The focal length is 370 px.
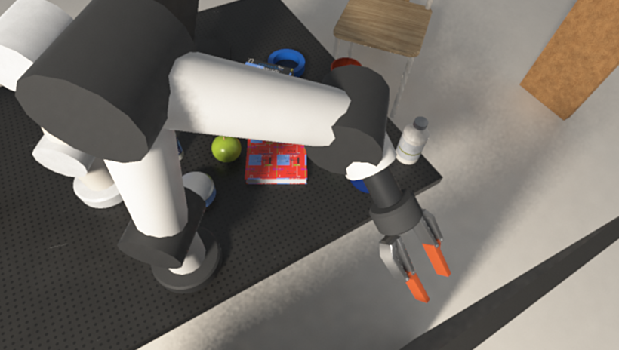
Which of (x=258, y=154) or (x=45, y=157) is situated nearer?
(x=45, y=157)

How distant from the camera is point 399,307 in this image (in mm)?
1546

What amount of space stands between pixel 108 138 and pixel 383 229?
0.365 metres

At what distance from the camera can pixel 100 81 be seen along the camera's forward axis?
25.8cm

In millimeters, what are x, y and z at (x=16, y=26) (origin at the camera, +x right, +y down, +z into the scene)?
(-367, -186, 461)

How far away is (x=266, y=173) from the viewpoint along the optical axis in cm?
83.4

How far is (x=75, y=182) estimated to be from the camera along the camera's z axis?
0.788 metres

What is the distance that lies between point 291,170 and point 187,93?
20.85 inches

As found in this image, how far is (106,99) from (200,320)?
1.426 meters

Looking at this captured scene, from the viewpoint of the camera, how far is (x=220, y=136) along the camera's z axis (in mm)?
838

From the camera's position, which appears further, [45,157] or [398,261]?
[45,157]

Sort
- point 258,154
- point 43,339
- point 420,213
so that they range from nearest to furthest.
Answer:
1. point 420,213
2. point 43,339
3. point 258,154

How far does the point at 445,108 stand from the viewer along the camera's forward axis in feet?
7.166

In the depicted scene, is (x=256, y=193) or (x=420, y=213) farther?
(x=256, y=193)

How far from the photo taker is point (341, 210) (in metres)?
0.813

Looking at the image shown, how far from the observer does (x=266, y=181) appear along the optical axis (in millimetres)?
838

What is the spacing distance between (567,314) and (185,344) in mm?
1595

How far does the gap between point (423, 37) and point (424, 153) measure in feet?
1.962

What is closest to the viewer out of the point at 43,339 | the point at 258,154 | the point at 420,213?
the point at 420,213

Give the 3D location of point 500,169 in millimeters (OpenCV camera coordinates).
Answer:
(1022, -30, 1957)

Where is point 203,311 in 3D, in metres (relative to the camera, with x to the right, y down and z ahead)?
(-0.205, 0.265, 0.705)

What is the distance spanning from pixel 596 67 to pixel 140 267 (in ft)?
7.504

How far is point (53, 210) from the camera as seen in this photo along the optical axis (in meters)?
0.787
